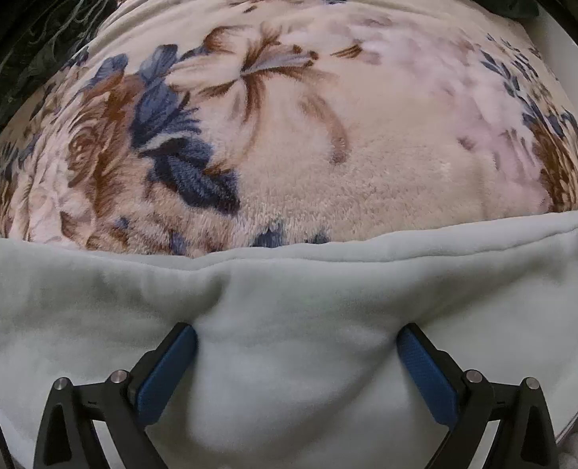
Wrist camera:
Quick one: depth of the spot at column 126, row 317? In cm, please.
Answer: 9.2 cm.
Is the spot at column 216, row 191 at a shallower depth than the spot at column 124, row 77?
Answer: Yes.
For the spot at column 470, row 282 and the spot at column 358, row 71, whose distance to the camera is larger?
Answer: The spot at column 358, row 71.
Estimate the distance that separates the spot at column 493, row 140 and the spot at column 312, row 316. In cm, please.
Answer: 16.1 cm.
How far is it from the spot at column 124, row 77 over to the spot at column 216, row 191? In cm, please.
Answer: 14.2 cm.
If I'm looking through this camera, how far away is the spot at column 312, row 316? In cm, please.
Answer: 8.9 cm.
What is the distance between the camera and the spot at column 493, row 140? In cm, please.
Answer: 11.0 cm.
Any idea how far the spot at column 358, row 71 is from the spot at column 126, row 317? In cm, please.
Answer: 18.1 cm.
